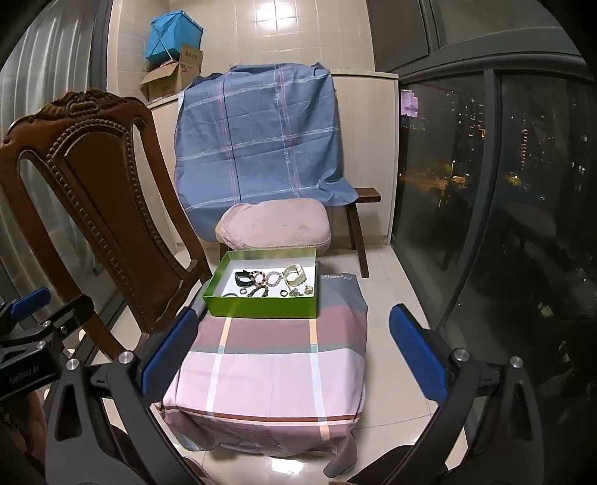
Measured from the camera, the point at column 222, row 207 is 113 cm away.
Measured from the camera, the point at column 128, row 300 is 35 cm away.
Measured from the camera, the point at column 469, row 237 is 61 cm away.
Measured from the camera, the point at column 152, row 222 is 45 cm away.
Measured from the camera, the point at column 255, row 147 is 116 cm away.
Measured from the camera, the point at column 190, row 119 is 108 cm away.
